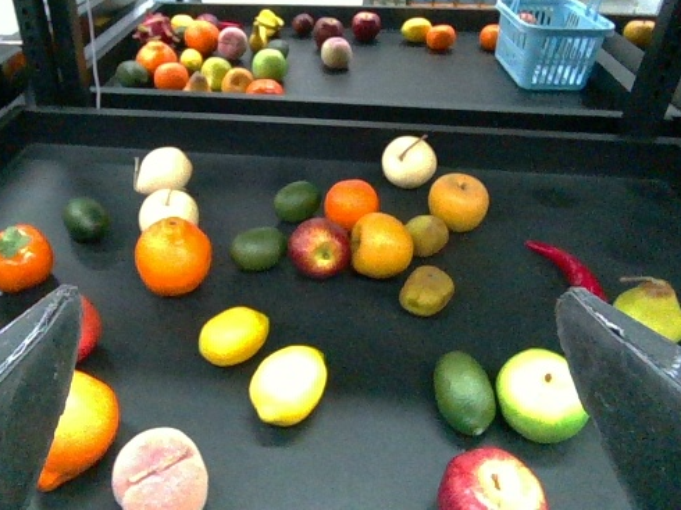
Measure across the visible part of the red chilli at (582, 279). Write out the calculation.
Actual span ≈ 12.0 cm
Opposite edges: (540, 242), (606, 300)
Apparent span = √((606 − 540)² + (300 − 242)²) = 88 px
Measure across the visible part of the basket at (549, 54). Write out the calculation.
Actual span ≈ 28.0 cm
Opposite edges: (499, 29), (613, 29)
Apparent span = 613 − 499 = 114 px
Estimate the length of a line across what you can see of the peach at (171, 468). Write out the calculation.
Actual span ≈ 7.5 cm
Opposite edges: (113, 468), (204, 468)
Apparent span = 204 − 113 = 91 px
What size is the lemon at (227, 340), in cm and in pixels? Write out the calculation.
Actual span ≈ 7.5 cm
Opposite edges: (208, 360), (257, 311)
Apparent span = √((257 − 208)² + (360 − 311)²) = 69 px
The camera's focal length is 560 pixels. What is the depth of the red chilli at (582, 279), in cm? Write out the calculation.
Depth = focal length × actual span ÷ apparent span = 560 × 12.0 ÷ 88 = 76.4 cm
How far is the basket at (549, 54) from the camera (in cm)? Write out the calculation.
Depth = focal length × actual span ÷ apparent span = 560 × 28.0 ÷ 114 = 137.5 cm
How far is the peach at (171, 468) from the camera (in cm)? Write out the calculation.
Depth = focal length × actual span ÷ apparent span = 560 × 7.5 ÷ 91 = 46.2 cm
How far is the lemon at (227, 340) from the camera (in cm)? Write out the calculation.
Depth = focal length × actual span ÷ apparent span = 560 × 7.5 ÷ 69 = 60.9 cm
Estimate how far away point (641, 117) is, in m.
1.003
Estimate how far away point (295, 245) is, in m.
0.725
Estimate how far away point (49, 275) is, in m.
0.742
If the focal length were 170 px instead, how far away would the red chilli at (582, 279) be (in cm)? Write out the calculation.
Depth = focal length × actual span ÷ apparent span = 170 × 12.0 ÷ 88 = 23.2 cm
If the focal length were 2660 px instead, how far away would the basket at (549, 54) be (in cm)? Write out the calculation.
Depth = focal length × actual span ÷ apparent span = 2660 × 28.0 ÷ 114 = 653.3 cm
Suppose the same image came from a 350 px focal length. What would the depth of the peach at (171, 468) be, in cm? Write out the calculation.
Depth = focal length × actual span ÷ apparent span = 350 × 7.5 ÷ 91 = 28.8 cm
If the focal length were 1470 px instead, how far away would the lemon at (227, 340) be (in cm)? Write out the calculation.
Depth = focal length × actual span ÷ apparent span = 1470 × 7.5 ÷ 69 = 159.8 cm
